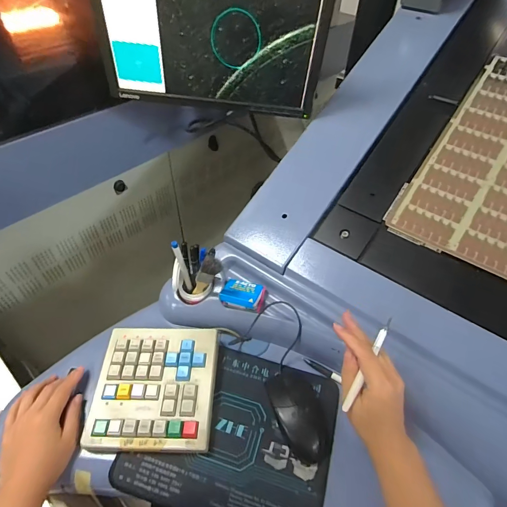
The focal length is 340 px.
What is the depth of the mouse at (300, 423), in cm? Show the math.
Edge pixels: (282, 371), (319, 463)
True size ≈ 13.0 cm
Size in pixels = √((319 - 282)² + (463 - 371)²) = 99 px
Distance from the camera = focal length · true size / size in pixels = 340 · 13.0 / 99 = 44.6 cm
